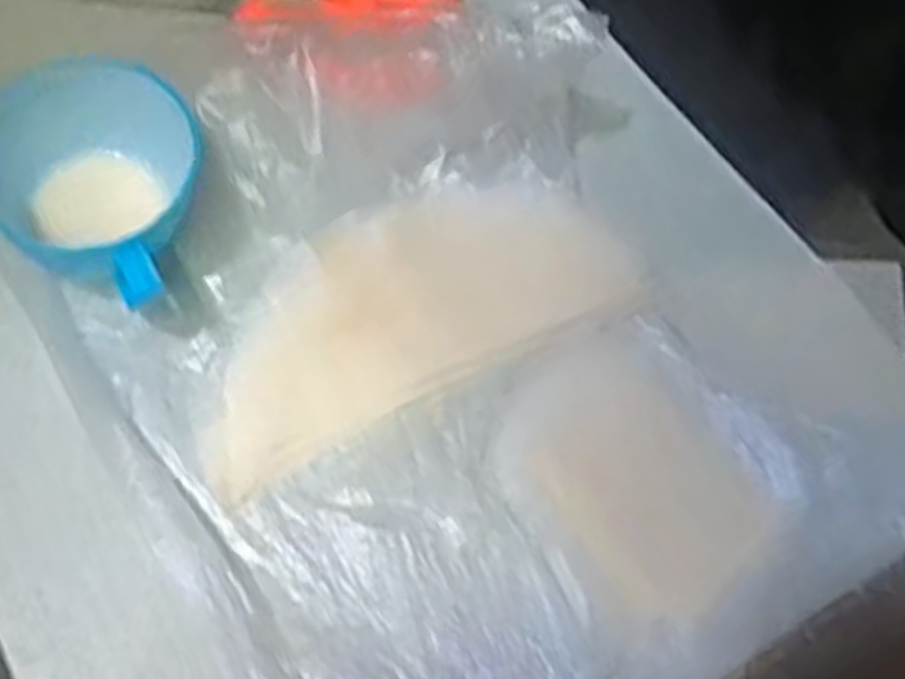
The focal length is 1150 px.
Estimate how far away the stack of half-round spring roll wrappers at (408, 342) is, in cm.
47.3
